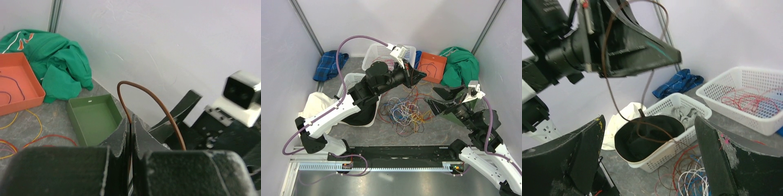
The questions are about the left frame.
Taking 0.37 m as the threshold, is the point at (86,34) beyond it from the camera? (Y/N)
Y

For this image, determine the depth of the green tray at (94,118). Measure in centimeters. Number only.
65.2

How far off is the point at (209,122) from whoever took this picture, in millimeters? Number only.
240

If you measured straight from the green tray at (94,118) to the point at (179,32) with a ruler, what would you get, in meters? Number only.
0.459

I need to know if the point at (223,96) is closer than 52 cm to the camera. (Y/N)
Y

